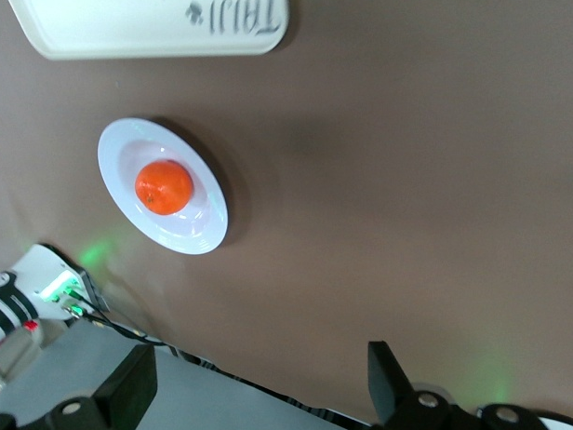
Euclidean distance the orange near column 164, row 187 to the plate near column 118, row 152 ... 4 inches
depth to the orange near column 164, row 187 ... 19 inches
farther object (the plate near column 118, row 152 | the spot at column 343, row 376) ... the spot at column 343, row 376
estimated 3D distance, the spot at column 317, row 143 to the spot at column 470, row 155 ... 6 inches
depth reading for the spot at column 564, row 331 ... 16 inches
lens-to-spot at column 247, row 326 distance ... 27 inches
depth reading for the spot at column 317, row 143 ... 16 inches
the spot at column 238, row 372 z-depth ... 32 inches
